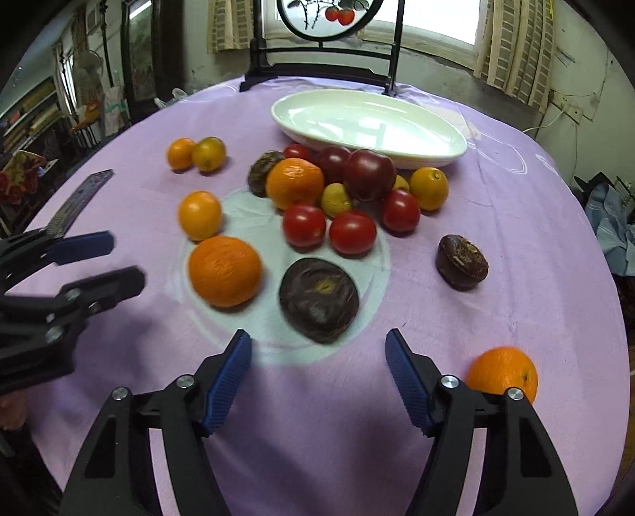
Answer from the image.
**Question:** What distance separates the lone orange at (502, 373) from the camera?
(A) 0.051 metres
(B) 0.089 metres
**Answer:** (B)

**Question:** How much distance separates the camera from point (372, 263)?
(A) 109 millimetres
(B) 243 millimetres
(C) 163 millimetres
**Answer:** (C)

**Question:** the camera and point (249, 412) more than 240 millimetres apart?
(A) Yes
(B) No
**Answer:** (B)

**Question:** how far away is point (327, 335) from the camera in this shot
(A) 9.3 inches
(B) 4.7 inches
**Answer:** (B)

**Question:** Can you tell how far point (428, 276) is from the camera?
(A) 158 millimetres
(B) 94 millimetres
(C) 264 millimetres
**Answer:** (A)

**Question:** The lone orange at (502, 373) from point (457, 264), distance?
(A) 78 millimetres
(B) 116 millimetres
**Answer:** (A)

